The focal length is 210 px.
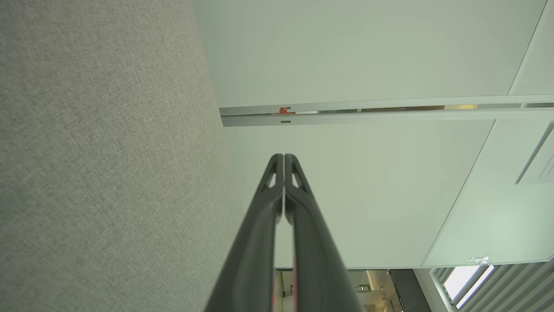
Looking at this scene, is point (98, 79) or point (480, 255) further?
point (480, 255)

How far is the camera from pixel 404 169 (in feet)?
2.715

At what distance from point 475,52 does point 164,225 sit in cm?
85.6

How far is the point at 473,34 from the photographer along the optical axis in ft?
1.817

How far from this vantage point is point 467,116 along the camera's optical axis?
2.238 feet

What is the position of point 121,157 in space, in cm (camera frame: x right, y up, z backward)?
(-13.1, -0.8, -17.4)

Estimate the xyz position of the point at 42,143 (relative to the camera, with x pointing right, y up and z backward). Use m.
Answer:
(-0.140, 0.003, -0.119)

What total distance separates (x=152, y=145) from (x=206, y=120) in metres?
0.134

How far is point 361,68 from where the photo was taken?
2.079ft

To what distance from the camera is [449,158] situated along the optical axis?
2.568 feet

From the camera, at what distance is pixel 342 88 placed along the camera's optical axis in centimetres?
67.1

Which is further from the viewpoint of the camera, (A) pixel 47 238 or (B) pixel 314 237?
(A) pixel 47 238

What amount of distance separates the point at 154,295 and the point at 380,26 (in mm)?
731

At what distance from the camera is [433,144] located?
2.484ft

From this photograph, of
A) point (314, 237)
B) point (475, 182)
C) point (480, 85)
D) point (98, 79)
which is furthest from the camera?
point (475, 182)

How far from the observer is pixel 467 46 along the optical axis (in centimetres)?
57.2

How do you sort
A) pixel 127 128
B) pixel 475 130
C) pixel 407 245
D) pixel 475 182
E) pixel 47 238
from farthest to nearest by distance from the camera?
pixel 407 245 → pixel 475 182 → pixel 475 130 → pixel 127 128 → pixel 47 238

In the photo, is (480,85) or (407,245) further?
(407,245)

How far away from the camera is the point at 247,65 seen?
66.0 cm

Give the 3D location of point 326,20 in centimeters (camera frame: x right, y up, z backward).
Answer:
(13.5, 35.2, -57.6)

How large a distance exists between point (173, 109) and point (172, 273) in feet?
0.621

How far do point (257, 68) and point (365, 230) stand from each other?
2.978 feet

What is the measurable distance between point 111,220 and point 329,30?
63.9cm
